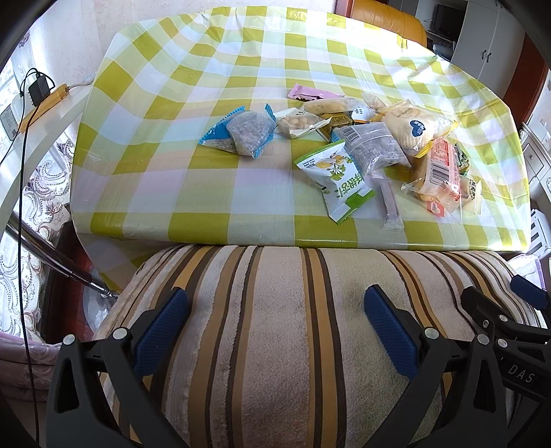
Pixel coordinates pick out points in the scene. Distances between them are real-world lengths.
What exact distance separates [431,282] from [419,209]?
116 mm

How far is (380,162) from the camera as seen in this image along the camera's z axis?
0.20m

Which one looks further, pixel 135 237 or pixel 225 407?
pixel 135 237

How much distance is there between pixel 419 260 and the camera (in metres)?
0.14

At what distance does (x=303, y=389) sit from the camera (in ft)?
0.24

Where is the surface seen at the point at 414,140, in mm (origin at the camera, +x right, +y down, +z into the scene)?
(151, -97, 182)

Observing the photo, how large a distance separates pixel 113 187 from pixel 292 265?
22.7 centimetres

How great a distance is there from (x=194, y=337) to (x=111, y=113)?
31.8cm

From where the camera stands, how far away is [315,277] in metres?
0.13

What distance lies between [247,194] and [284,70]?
0.36 metres

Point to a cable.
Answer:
(21, 189)

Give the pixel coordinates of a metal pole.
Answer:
(51, 255)

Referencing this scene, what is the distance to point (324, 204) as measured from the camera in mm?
198

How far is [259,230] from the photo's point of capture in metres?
0.18

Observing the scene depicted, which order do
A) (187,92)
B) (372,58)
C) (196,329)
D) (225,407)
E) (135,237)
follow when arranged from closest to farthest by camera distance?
(225,407)
(196,329)
(135,237)
(187,92)
(372,58)

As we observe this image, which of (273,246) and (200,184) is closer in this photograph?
(273,246)

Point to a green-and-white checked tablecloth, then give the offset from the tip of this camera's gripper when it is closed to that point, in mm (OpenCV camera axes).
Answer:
(172,192), offset (-106, -72, 66)

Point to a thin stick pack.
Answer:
[391, 203]

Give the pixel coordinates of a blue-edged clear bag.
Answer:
[246,132]

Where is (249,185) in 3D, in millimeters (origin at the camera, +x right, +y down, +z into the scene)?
(-26, -42, 204)

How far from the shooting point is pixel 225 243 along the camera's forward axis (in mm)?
179

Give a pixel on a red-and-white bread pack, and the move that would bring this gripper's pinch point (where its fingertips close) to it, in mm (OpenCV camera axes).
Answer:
(439, 172), offset (175, -96, 41)

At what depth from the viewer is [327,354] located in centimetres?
8.6
